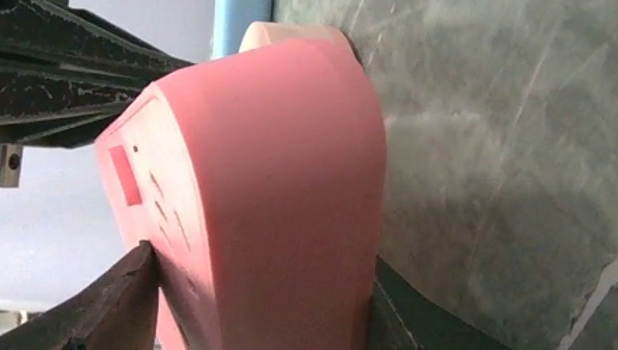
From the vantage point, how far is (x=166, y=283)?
0.131 m

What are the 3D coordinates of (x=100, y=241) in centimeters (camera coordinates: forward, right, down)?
(75.2, -26.2, 8.3)

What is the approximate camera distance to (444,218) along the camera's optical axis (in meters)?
0.141

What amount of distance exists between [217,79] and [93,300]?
0.046 m

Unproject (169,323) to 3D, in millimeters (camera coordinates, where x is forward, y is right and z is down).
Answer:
(143, -33, 36)

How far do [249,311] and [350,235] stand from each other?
0.021 metres

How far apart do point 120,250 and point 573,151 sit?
730 mm

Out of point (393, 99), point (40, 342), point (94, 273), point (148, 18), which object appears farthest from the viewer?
point (94, 273)

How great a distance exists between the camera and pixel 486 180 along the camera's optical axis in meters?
0.126

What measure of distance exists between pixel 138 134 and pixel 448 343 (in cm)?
6.6

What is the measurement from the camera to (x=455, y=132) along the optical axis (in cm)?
13.8

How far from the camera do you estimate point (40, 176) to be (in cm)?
68.0

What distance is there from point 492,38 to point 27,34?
12.3 centimetres

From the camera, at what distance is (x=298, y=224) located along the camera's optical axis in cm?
9.5

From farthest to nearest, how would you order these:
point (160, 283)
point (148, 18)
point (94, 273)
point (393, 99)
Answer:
point (94, 273) → point (148, 18) → point (393, 99) → point (160, 283)

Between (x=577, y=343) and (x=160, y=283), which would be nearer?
(x=577, y=343)

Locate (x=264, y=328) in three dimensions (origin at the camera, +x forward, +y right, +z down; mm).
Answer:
(102, -8, 26)

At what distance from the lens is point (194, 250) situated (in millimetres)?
99

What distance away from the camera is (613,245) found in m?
0.092

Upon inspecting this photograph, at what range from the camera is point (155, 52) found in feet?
0.614

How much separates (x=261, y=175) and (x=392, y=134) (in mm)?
88

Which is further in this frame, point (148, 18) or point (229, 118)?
point (148, 18)

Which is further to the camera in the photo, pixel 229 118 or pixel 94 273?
pixel 94 273
